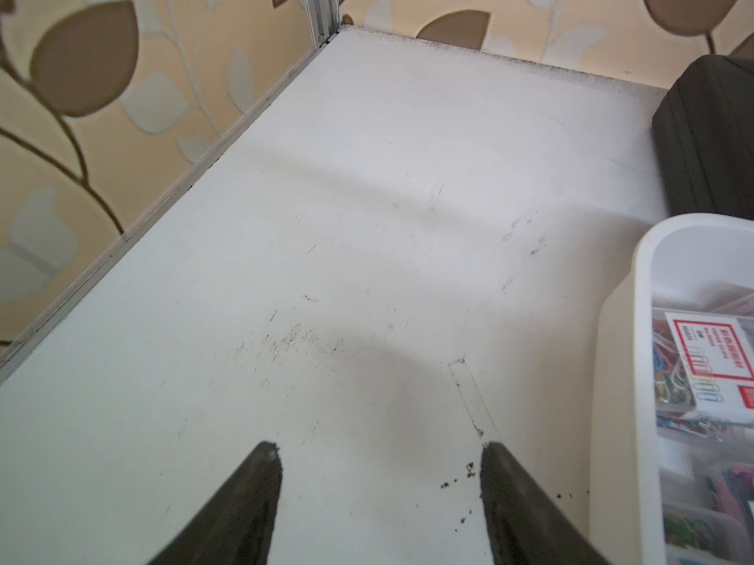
### In this image, is the black case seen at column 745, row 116 less than 660mm from the tips of the fingers? Return a boolean.
True

